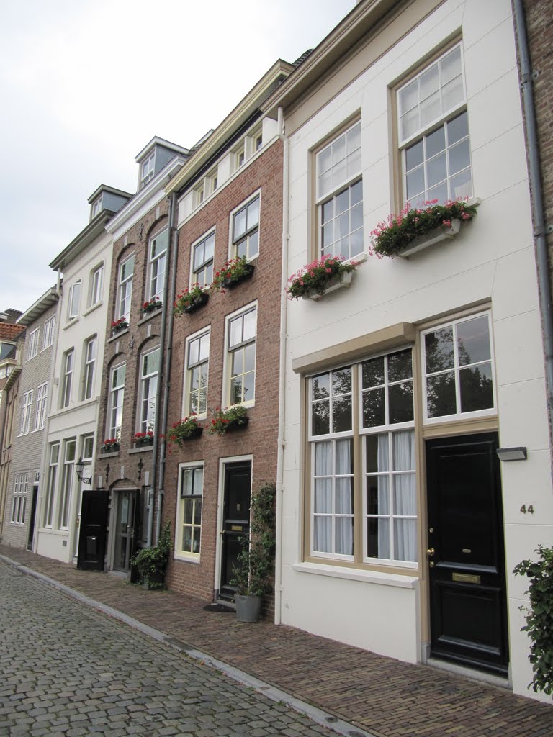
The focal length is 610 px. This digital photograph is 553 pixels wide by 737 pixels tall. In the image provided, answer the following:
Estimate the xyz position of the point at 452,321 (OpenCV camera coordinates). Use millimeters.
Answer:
(2064, -553, 7117)

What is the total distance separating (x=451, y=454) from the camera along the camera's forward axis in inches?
270

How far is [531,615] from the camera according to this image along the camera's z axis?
5.21m

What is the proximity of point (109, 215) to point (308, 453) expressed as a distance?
43.5 feet

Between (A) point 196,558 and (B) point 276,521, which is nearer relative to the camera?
(B) point 276,521

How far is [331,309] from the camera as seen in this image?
9086 millimetres

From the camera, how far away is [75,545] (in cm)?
1831

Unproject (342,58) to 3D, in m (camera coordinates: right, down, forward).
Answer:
(1.05, -4.93, 9.65)

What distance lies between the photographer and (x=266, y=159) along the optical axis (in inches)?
463

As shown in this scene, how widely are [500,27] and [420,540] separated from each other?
19.4ft

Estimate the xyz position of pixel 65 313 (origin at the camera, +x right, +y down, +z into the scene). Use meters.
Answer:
(-7.81, -2.04, 22.50)

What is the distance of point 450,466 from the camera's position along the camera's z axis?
6844mm

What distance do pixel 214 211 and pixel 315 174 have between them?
3.95 metres

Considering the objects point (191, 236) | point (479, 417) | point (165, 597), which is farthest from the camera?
point (191, 236)

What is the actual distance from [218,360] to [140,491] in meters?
4.36

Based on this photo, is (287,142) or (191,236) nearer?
(287,142)

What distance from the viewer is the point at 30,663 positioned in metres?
6.69

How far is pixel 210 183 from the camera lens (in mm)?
14188

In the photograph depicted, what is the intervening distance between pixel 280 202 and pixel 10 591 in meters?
9.47

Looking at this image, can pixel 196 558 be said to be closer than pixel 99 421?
Yes

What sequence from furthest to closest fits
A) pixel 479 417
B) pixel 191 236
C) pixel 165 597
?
pixel 191 236 > pixel 165 597 > pixel 479 417

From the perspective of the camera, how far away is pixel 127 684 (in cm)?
605

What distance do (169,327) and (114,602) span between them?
6.35 metres
